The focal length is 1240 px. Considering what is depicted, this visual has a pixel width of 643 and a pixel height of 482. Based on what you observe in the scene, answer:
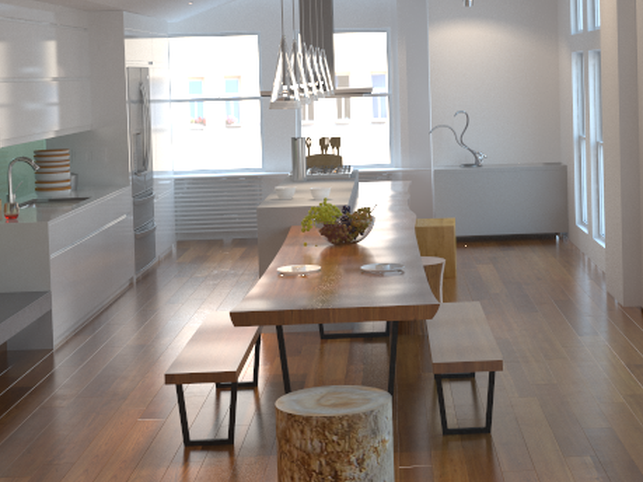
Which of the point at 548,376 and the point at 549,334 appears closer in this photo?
the point at 548,376

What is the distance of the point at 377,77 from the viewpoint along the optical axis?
515 inches

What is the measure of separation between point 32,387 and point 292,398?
2.60 meters

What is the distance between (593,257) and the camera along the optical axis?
10.6 meters

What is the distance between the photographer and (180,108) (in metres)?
13.2

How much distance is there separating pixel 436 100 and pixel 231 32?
7.57 ft

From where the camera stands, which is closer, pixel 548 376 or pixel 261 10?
pixel 548 376

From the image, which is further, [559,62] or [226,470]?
[559,62]

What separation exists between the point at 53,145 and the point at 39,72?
166 cm

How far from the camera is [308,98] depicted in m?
6.62

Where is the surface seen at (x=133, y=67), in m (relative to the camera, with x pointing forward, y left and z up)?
(10.69, 1.58, 1.47)

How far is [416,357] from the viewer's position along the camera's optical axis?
7.43 m

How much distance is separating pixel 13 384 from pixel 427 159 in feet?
21.3

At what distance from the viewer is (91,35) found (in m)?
10.4

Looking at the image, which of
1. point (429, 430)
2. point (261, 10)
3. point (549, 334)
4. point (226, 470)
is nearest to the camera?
point (226, 470)

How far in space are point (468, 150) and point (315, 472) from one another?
793 centimetres

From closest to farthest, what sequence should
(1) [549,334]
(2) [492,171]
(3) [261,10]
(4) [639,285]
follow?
1. (1) [549,334]
2. (4) [639,285]
3. (2) [492,171]
4. (3) [261,10]

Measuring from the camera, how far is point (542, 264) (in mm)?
10657

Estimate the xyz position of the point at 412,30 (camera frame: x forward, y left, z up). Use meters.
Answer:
(12.75, -0.94, 2.18)

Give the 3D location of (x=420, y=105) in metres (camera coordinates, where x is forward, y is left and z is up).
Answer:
(12.85, -1.03, 1.40)

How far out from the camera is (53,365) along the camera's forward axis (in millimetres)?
7759

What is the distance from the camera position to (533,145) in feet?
40.7

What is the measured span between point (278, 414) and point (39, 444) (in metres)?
1.63
